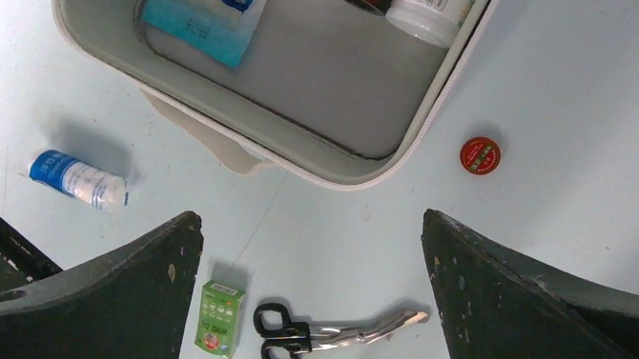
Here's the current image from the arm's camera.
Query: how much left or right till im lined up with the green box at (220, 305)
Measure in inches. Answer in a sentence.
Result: The off-center distance of the green box at (220, 305) from the gripper centerline is 3.0 inches to the left.
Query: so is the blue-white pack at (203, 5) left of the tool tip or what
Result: Yep.
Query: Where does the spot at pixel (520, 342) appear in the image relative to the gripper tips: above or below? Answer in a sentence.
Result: The spot at pixel (520, 342) appears below the gripper tips in the image.
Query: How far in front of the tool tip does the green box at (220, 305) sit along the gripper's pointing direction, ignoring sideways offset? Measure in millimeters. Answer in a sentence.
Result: The gripper's remaining advance to be level with the green box at (220, 305) is 48 millimeters.
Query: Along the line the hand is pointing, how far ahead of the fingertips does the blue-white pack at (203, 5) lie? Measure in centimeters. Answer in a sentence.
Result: The remaining forward travel before the fingers are even with the blue-white pack at (203, 5) is 21.3 centimeters.
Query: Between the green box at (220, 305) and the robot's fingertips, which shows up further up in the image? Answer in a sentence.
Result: In the image, the robot's fingertips appear further up.
